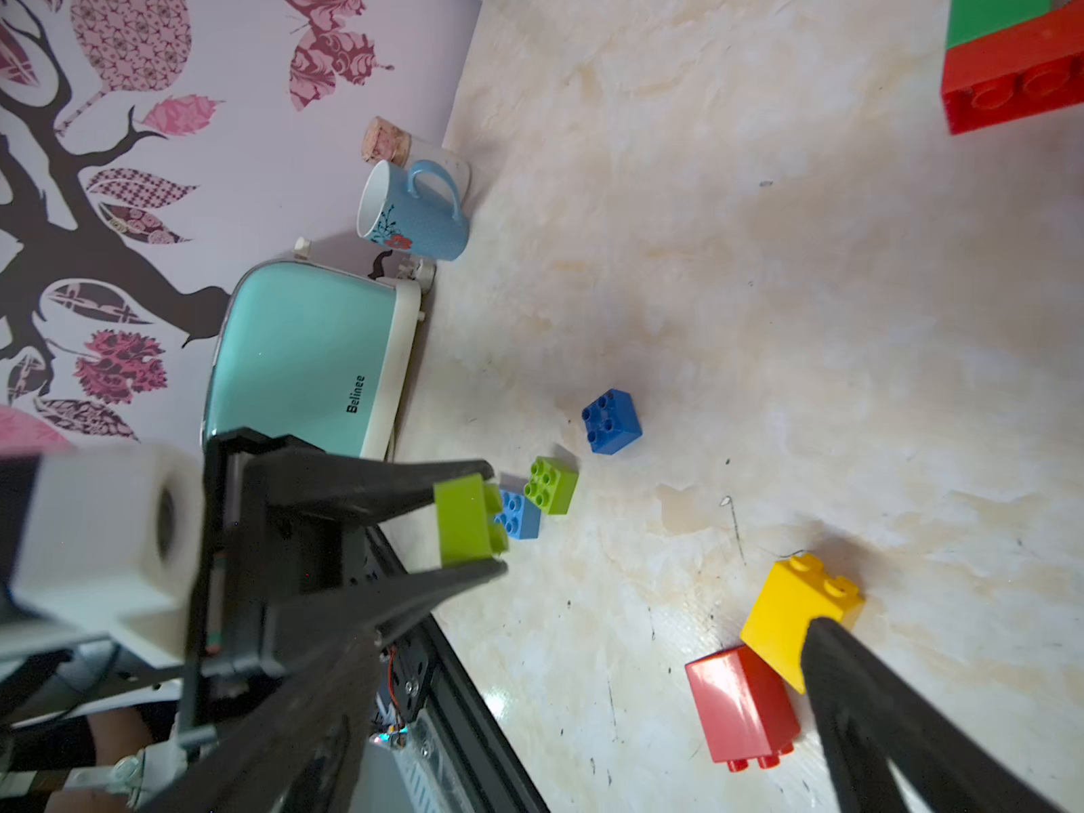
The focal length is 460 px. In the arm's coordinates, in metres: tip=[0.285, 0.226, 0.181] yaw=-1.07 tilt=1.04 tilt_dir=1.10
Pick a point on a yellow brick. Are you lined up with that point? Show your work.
Yellow brick: at (803, 594)
Where the gripper would land if it went straight down: (846, 603)
Offset right in the picture ≈ -0.007 m
Offset up in the picture ≈ 0.004 m
Picture right, in the arm's axes = (cos(yaw), sin(yaw)) = (cos(-1.07), sin(-1.07)) = (0.480, -0.877)
Picture up, in the arm's axes = (-sin(yaw), cos(yaw)) = (0.877, 0.480)
Move = offset right · picture right + offset up · picture up = -0.007 · (0.480, -0.877) + 0.004 · (0.877, 0.480) = (0.000, 0.008) m
New position = tip + move = (0.285, 0.226) + (0.000, 0.008) = (0.285, 0.234) m
Length of the move = √(0.000² + 0.008²) = 0.008 m
Lined up (within 0.02 m)? 0.008 < 0.02, so yes
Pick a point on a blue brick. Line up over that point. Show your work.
Blue brick: at (609, 416)
Where the gripper would land if it went straight down: (846, 603)
Offset right in the picture ≈ -0.126 m
Offset up in the picture ≈ 0.103 m
Picture right, in the arm's axes = (cos(yaw), sin(yaw)) = (cos(-1.07), sin(-1.07)) = (0.480, -0.877)
Picture up, in the arm's axes = (-sin(yaw), cos(yaw)) = (0.877, 0.480)
Move = offset right · picture right + offset up · picture up = -0.126 · (0.480, -0.877) + 0.103 · (0.877, 0.480) = (0.030, 0.160) m
New position = tip + move = (0.285, 0.226) + (0.030, 0.160) = (0.315, 0.386) m
Length of the move = √(0.030² + 0.160²) = 0.163 m
Lined up before the move (within 0.02 m)? 0.163 ≥ 0.02, so no
